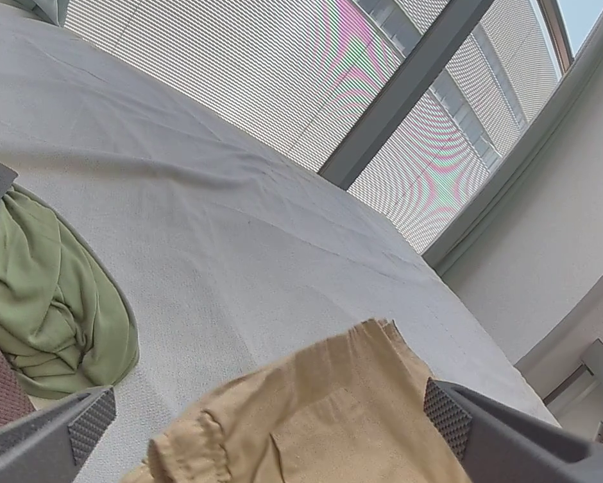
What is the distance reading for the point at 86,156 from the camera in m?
0.314

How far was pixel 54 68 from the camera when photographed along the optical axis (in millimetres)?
437

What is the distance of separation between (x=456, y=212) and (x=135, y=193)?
2.140 meters

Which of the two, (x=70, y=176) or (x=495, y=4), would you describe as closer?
(x=70, y=176)

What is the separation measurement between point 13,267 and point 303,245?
0.471m

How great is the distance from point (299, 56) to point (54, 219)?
122.0 cm

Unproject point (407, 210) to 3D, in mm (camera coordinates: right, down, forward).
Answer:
(610, -175, 1886)

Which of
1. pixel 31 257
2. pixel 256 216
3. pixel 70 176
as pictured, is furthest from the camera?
pixel 256 216

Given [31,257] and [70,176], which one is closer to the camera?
[31,257]

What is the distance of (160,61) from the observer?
964mm

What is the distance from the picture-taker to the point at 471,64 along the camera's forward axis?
1.458 meters

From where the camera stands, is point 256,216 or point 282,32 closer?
point 256,216

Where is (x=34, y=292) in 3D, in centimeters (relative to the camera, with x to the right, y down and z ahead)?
(-14.4, 3.0, 14.6)

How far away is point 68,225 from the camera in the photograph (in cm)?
21.0

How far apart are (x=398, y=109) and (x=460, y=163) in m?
0.678

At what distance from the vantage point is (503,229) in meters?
1.985

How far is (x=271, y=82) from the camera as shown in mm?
1198

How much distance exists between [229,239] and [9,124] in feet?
0.950

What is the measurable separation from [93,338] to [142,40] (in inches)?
42.71

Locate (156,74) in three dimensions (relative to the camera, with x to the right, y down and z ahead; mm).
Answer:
(-490, -574, 989)

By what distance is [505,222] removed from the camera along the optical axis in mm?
1988

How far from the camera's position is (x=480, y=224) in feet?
6.761

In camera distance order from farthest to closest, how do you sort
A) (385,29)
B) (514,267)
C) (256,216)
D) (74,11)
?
1. (514,267)
2. (385,29)
3. (74,11)
4. (256,216)
